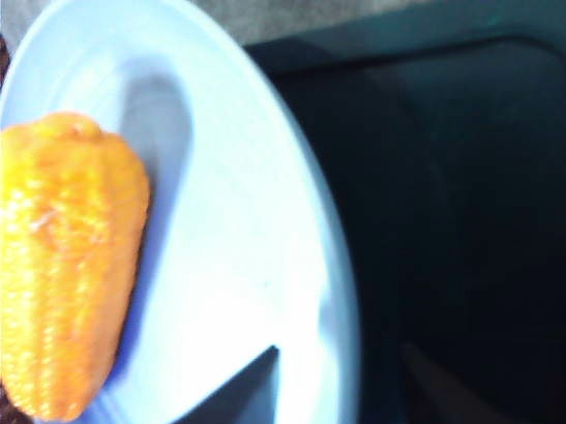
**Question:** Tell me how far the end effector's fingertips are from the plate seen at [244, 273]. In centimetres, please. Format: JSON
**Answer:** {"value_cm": 4.5}

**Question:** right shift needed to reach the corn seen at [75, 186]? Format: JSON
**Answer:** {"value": false}

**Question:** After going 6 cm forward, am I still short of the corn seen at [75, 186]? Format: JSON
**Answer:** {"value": false}

